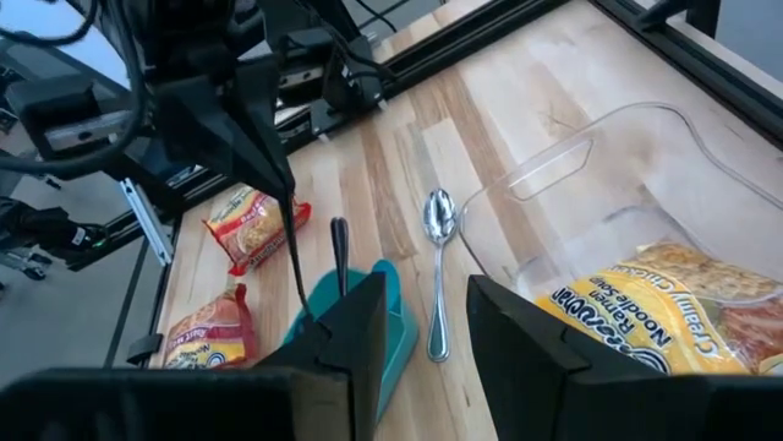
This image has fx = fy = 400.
**fingertips to the spoon at column 438, row 207 under 20 cm? Return a boolean.**
False

